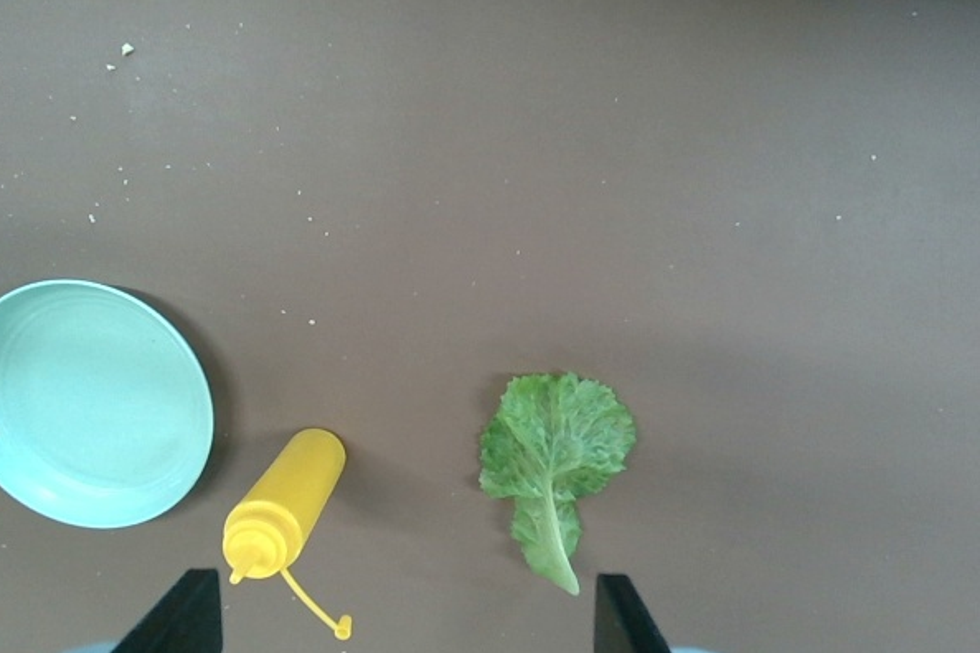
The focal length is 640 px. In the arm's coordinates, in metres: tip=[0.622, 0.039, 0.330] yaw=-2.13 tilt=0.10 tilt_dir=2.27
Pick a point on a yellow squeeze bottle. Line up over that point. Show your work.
Yellow squeeze bottle: at (271, 525)
Spot straight below the gripper: (450, 345)
Error right in the picture ≈ -0.096 m
Error up in the picture ≈ -0.071 m
Picture right, in the arm's axes = (cos(yaw), sin(yaw)) = (cos(-2.13), sin(-2.13)) = (-0.531, -0.848)
Picture up, in the arm's axes = (-sin(yaw), cos(yaw)) = (0.848, -0.531)
Move = error right × picture right + error up × picture up = -0.096 × (-0.531, -0.848) + (-0.071) × (0.848, -0.531) = (-0.009, 0.119) m
Target = tip + move = (0.622, 0.039) + (-0.009, 0.119) = (0.613, 0.158) m
Distance to move = √((-0.009)² + 0.119²) = 0.119 m
Lined up to begin with (within 0.02 m)? 0.119 ≥ 0.02, so no
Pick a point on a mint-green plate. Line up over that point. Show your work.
Mint-green plate: at (83, 394)
Spot straight below the gripper: (450, 345)
Error right in the picture ≈ -0.289 m
Error up in the picture ≈ -0.037 m
Picture right, in the arm's axes = (cos(yaw), sin(yaw)) = (cos(-2.13), sin(-2.13)) = (-0.531, -0.848)
Picture up, in the arm's axes = (-sin(yaw), cos(yaw)) = (0.848, -0.531)
Move = error right × picture right + error up × picture up = -0.289 × (-0.531, -0.848) + (-0.037) × (0.848, -0.531) = (0.122, 0.265) m
Target = tip + move = (0.622, 0.039) + (0.122, 0.265) = (0.744, 0.304) m
Distance to move = √(0.122² + 0.265²) = 0.292 m
Lined up to begin with (within 0.02 m)? 0.292 ≥ 0.02, so no
